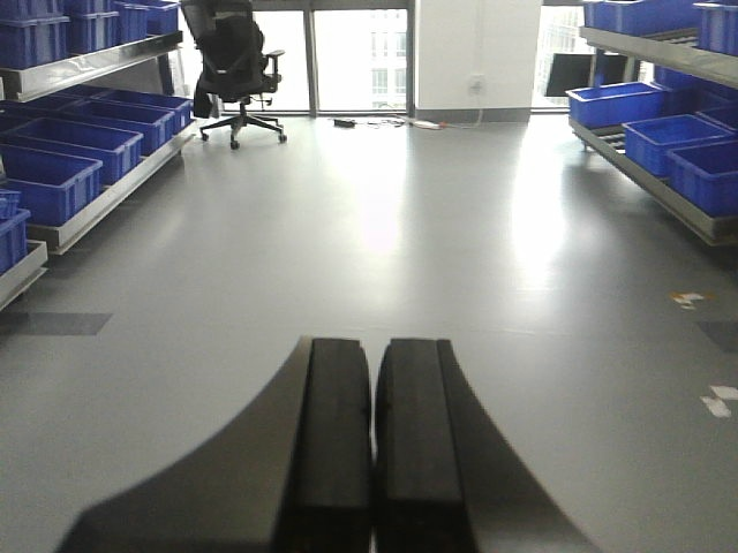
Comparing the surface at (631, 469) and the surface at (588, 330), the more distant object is the surface at (588, 330).
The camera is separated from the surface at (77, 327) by 6 feet.
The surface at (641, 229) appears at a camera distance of 8 feet.
